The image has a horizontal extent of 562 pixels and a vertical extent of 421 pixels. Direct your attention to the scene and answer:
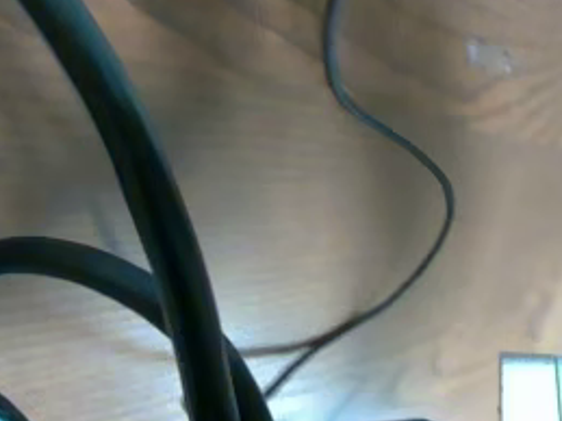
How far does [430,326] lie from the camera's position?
552 mm

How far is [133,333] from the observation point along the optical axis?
10.47 inches

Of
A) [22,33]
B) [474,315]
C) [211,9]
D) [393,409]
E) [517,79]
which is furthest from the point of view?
[474,315]

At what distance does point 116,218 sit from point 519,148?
1.380 feet

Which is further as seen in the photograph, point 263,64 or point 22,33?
point 263,64

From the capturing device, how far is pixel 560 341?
90.6 cm

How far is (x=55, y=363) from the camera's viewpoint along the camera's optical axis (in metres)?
0.237

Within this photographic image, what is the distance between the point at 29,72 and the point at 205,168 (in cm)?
8.8

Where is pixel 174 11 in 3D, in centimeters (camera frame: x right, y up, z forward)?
(-3.4, 6.4, 22.7)

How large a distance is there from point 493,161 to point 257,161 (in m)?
0.296

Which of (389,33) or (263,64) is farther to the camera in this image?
(389,33)

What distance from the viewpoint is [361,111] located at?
346 millimetres

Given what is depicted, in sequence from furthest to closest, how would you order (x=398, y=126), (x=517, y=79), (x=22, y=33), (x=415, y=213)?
1. (x=517, y=79)
2. (x=415, y=213)
3. (x=398, y=126)
4. (x=22, y=33)

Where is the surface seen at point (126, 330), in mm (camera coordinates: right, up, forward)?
(-58, -45, 262)

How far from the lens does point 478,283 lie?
61.6cm

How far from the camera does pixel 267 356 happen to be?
1.169 ft

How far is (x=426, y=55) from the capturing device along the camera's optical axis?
1.254 ft

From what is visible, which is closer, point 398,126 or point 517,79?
point 398,126

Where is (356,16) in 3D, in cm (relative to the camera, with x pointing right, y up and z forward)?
(3.3, 8.5, 31.3)

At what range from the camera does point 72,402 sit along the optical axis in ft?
0.824

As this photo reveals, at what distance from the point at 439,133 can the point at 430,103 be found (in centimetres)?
3.0

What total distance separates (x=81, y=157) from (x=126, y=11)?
4.6 cm

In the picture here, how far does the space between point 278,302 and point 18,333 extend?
15.0 cm
